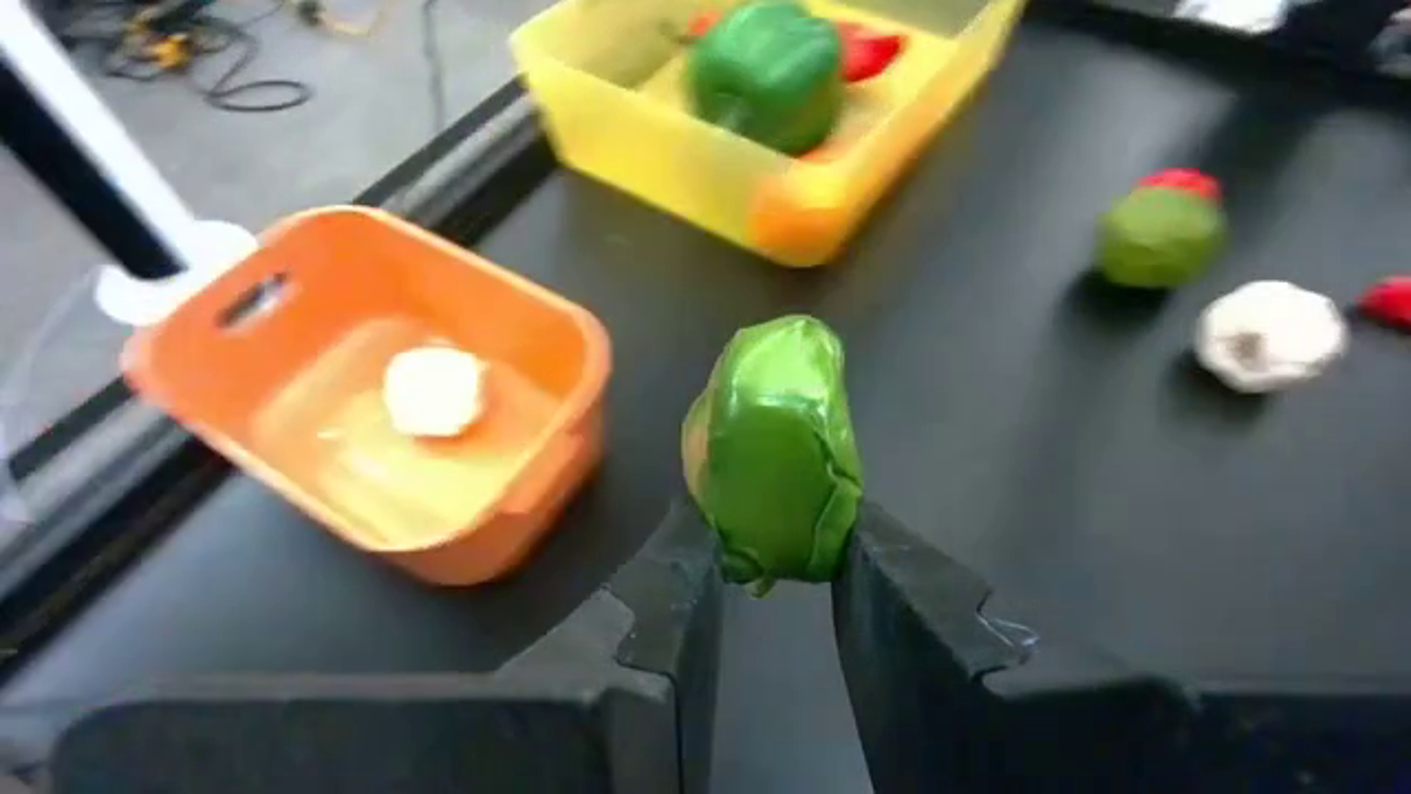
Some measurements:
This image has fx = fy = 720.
### Would `dist(the green pepper at pixel <766, 58>) > dist(the green vegetable at pixel <766, 431>)` evaluate to true, with dist measured from the camera? Format: JSON
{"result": "yes"}

### To get the green pepper at pixel <766, 58> sharp after focusing on the green vegetable at pixel <766, 431>, would the focus have to move closer in? Format: JSON
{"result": "no"}

### If the items were listed from top to bottom as they appear in the image, would the green pepper at pixel <766, 58> come before the green vegetable at pixel <766, 431>? Format: JSON
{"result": "yes"}

